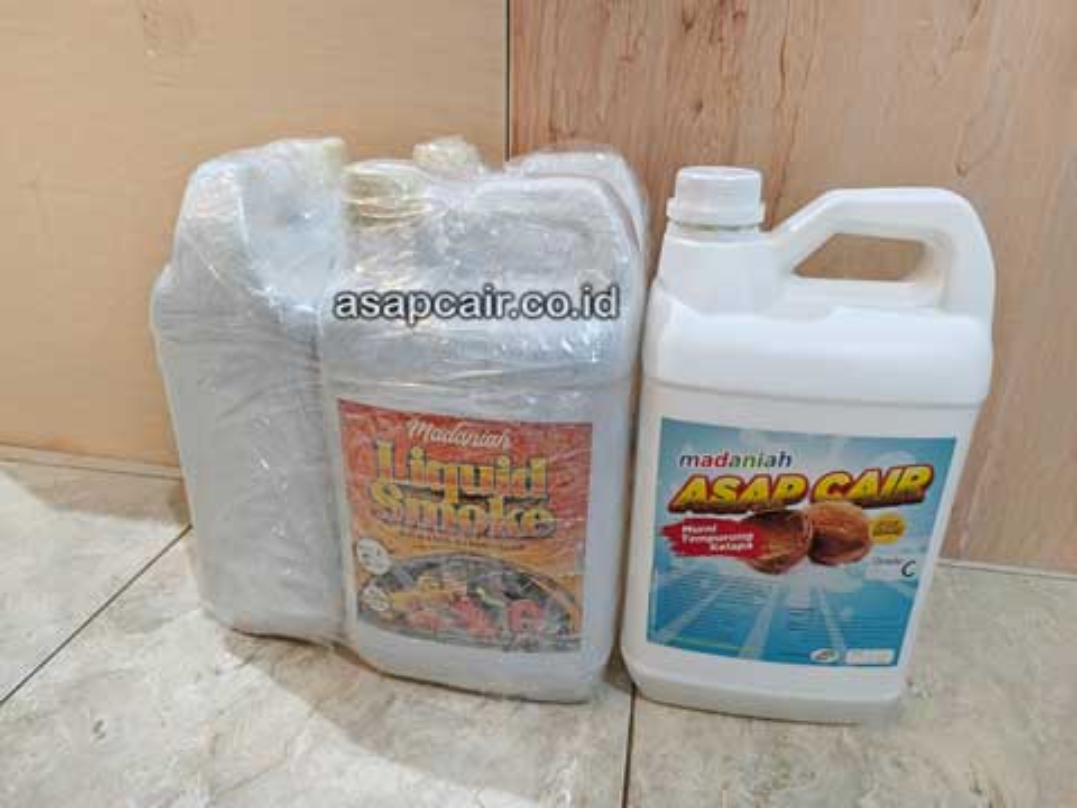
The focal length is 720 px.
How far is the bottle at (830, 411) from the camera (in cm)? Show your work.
Edges: (837, 188), (781, 718)
Physical span ~ 31.5 cm
Apparent span = sqrt((837 - 781)**2 + (718 - 188)**2) = 533 px
Depth = focal length * physical span / apparent span = 720 * 31.5 / 533 = 42.6 cm
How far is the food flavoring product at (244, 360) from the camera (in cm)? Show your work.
Edges: (247, 147), (244, 631)
Physical span ~ 35.8 cm
Apparent span = sqrt((247 - 244)**2 + (631 - 147)**2) = 484 px
Depth = focal length * physical span / apparent span = 720 * 35.8 / 484 = 53.3 cm
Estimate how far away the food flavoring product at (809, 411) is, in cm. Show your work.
Edges: (837, 188), (781, 718)
Physical span ~ 31.5 cm
Apparent span = sqrt((837 - 781)**2 + (718 - 188)**2) = 533 px
Depth = focal length * physical span / apparent span = 720 * 31.5 / 533 = 42.6 cm
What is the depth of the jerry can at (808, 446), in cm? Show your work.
Edges: (840, 187), (783, 719)
Physical span ~ 31.6 cm
Apparent span = sqrt((840 - 783)**2 + (719 - 187)**2) = 535 px
Depth = focal length * physical span / apparent span = 720 * 31.6 / 535 = 42.5 cm
